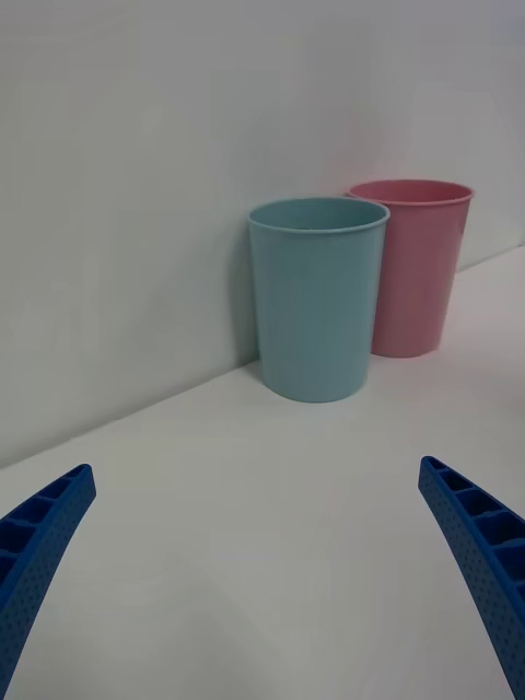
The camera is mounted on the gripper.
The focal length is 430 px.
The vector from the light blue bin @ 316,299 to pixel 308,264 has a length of 4.3 cm.
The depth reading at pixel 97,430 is 53.3 cm.
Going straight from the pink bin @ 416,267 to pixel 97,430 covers 45.5 cm.
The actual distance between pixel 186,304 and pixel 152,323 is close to 4.9 cm.
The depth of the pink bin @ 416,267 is 55.7 cm.
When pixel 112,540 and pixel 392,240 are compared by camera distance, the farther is pixel 392,240.
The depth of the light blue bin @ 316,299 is 47.9 cm.
